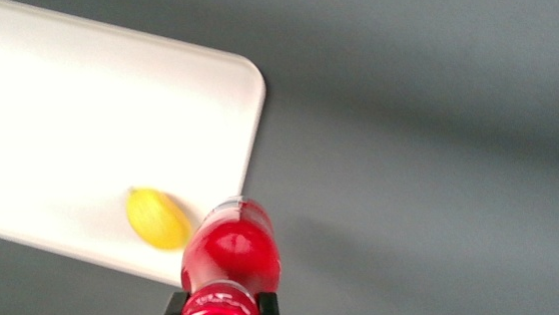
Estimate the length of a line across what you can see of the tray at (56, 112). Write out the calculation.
Real size ≈ 26.8 cm
Opposite edges: (55, 252), (109, 26)
Size in pixels = √((109 - 55)² + (252 - 26)²) = 232 px
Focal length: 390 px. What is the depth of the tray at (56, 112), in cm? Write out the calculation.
Depth = focal length × real size / size in pixels = 390 × 26.8 / 232 = 45.1 cm
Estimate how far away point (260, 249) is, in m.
0.169
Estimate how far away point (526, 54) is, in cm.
41.6
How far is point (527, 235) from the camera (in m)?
0.430
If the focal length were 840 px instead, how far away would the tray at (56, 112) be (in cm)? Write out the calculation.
Depth = focal length × real size / size in pixels = 840 × 26.8 / 232 = 97.0 cm
